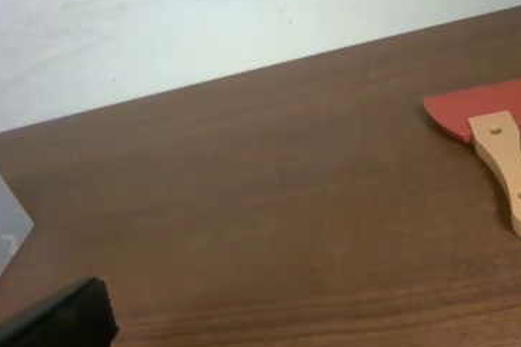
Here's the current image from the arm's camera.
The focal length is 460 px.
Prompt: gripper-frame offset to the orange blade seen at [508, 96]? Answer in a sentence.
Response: In the end effector's own frame, reaching the orange blade seen at [508, 96] takes a move of 16.4 cm right, 7.6 cm down and 33.0 cm forward.

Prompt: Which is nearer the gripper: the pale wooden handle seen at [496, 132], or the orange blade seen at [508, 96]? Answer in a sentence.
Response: The pale wooden handle, it's closer.

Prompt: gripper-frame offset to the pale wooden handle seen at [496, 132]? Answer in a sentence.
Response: Move the gripper 13.3 cm right, 8.4 cm down and 26.8 cm forward.

